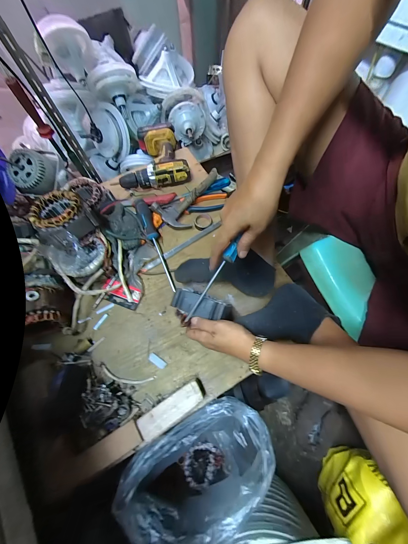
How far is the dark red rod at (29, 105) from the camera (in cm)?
42.4
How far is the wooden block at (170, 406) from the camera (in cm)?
40.1
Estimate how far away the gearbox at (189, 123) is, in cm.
72.9
